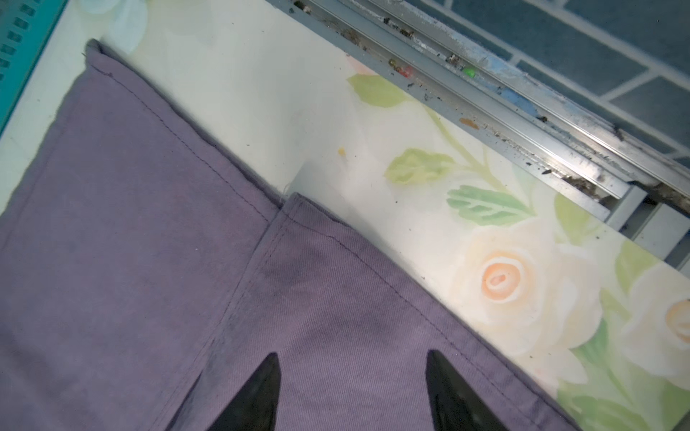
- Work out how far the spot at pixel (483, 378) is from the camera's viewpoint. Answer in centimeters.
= 15.0
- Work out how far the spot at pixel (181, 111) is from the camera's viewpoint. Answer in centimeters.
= 18.5
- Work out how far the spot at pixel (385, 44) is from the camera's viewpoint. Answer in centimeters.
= 18.1
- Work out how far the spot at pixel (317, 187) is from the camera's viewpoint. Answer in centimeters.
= 16.9
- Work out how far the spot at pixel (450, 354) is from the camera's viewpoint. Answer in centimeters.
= 15.4
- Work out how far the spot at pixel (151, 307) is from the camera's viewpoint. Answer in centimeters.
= 18.7
